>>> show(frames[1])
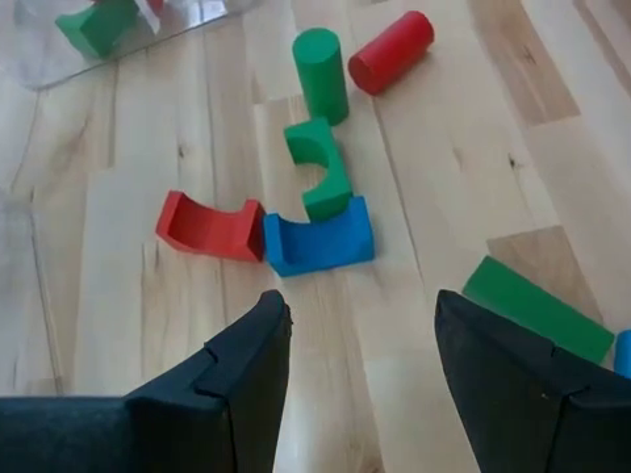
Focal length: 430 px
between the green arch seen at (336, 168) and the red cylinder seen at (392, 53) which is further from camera red cylinder
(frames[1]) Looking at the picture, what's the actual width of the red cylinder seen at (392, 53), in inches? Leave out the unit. 1.3
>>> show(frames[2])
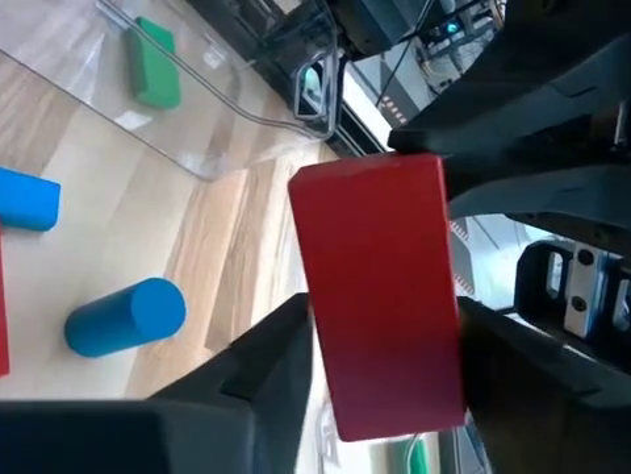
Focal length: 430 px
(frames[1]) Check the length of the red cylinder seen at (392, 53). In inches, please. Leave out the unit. 2.7
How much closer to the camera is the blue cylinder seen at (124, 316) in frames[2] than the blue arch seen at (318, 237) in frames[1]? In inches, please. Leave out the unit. 2.6
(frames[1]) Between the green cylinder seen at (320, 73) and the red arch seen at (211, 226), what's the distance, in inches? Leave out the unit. 4.7
